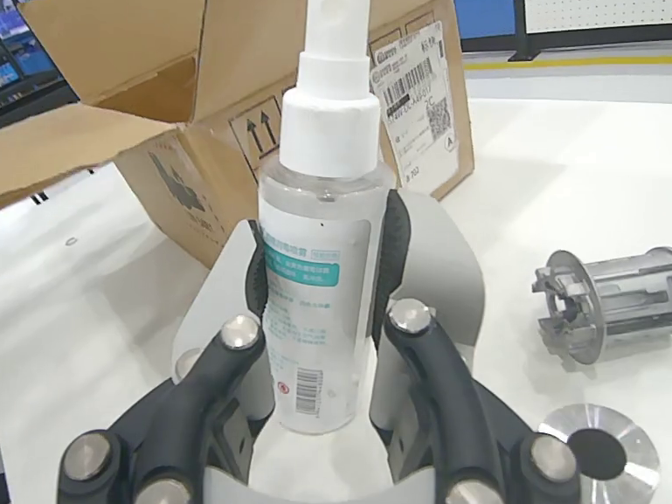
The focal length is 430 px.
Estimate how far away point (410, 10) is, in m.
0.284
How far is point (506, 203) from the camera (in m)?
0.352
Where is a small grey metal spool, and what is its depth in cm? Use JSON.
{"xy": [652, 293], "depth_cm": 19.8}
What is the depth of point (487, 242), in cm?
32.3
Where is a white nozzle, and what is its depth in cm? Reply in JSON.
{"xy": [329, 117], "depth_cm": 9.9}
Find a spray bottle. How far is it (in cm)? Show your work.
Pixel: (322, 196)
Edge pixels: (259, 198), (382, 217)
Span in the image = sqrt((382 - 259)**2 + (217 - 198)**2) = 124 px
Actual span ~ 3.2 cm
Distance = focal length * actual span / span in the image = 430 * 3.2 / 124 = 11.1 cm
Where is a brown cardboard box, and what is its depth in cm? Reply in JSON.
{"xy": [178, 52], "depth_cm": 49.5}
